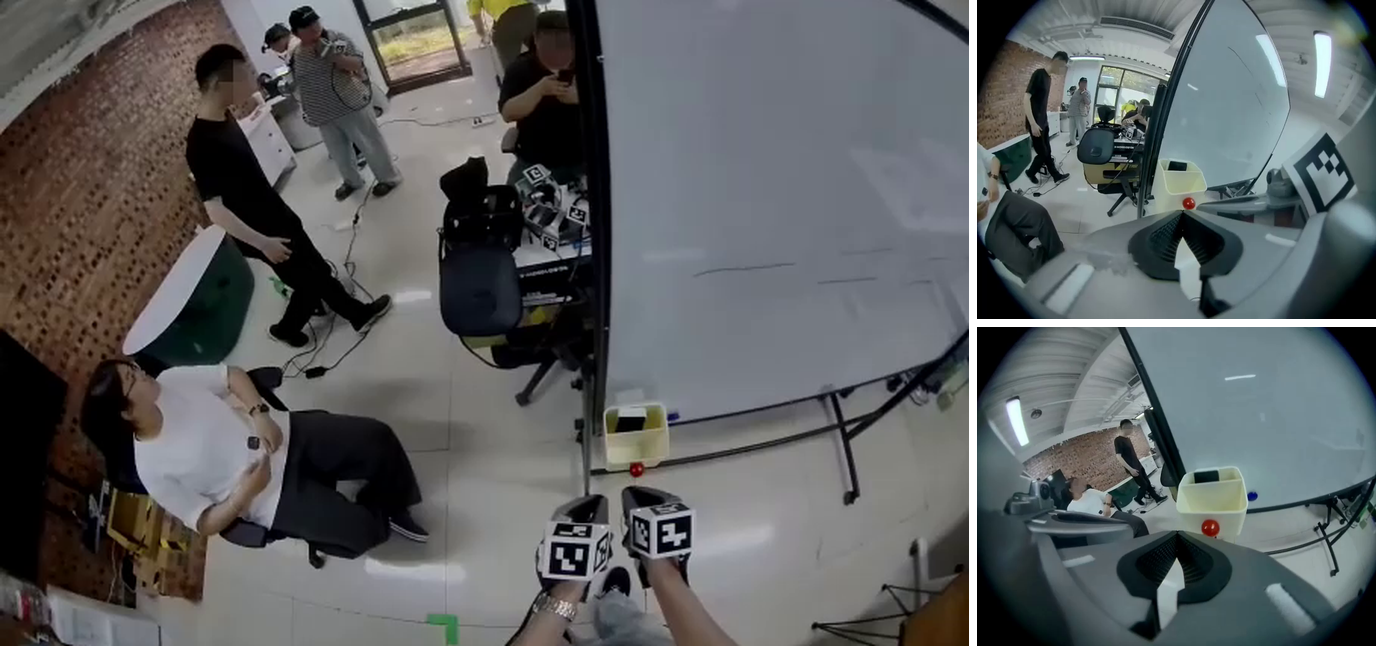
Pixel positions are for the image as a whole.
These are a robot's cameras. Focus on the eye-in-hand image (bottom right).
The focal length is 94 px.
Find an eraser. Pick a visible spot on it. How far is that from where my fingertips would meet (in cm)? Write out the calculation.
Where the fingertips would meet: pixel (1171, 529), depth ≈ 10.7 cm
Eraser: pixel (1206, 476), depth ≈ 19.2 cm
Ahead = object depth − fingertip depth = 19.2 − 10.7 = 8.5 cm
Right of the fingertips ≈ 6.7 cm
Down from the fingertips ≈ -7.3 cm
Distance = √(ahead² + right² + down²) = √(8.5² + 6.7² + (-7.3)²) = 13.1 cm
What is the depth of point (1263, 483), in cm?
17.0
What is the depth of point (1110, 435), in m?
2.624
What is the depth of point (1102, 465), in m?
2.419
